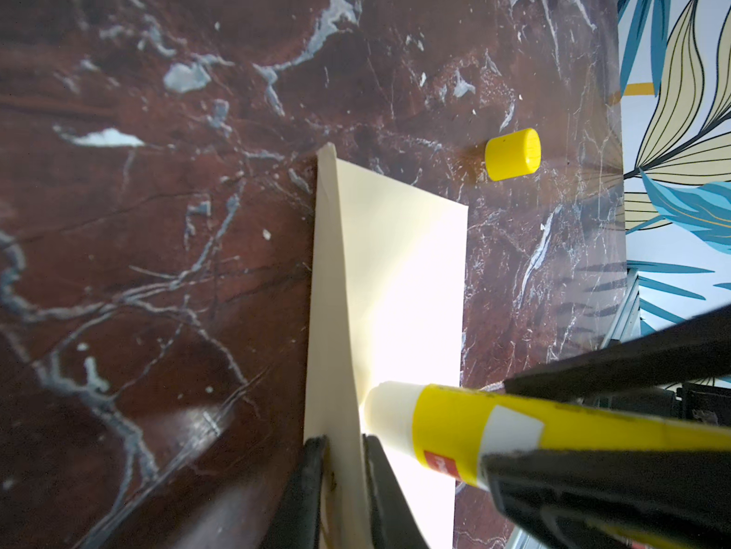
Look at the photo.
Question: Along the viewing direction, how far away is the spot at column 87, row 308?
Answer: 7.2 cm.

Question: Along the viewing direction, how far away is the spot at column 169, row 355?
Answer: 8.5 cm.

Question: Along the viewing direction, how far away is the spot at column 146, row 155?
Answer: 8.0 cm.

